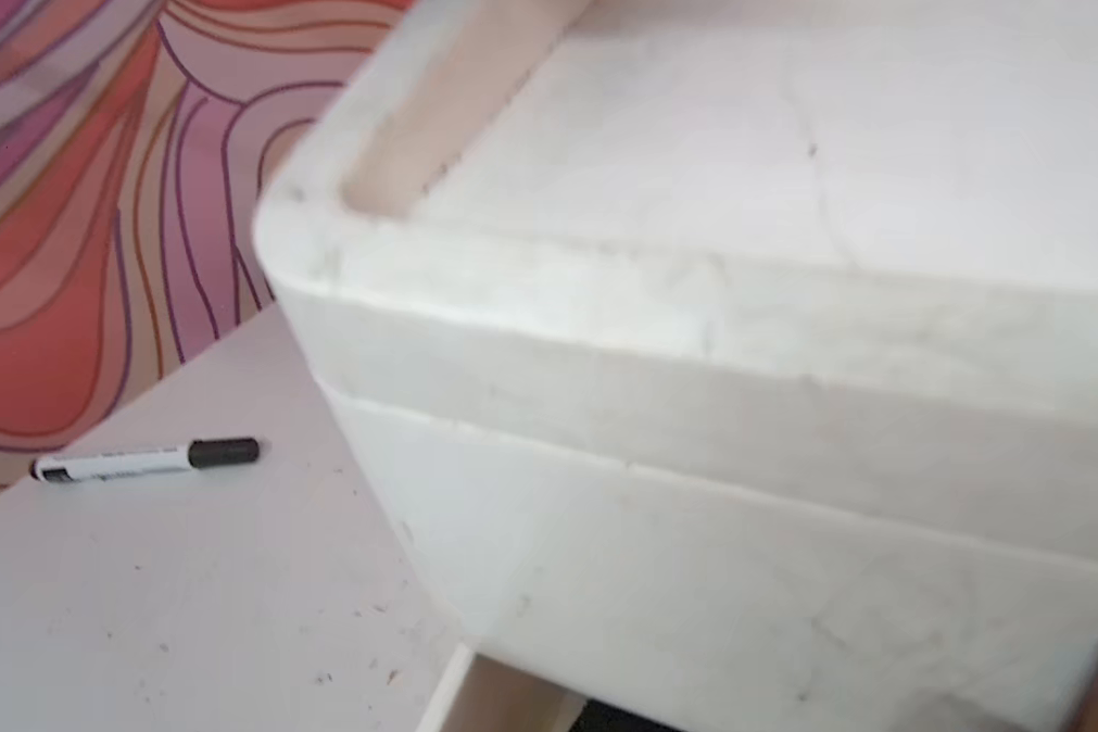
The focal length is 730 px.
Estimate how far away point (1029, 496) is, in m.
0.080
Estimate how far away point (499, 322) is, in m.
0.096
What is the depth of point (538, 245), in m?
0.098
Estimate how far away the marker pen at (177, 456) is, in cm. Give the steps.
Actual size: about 14.4 cm
Edge pixels: (30, 473), (259, 448)
Apparent size = sqrt((259 - 30)^2 + (473 - 448)^2) = 230 px
Distance = focal length * actual size / apparent size = 730 * 14.4 / 230 = 45.7 cm
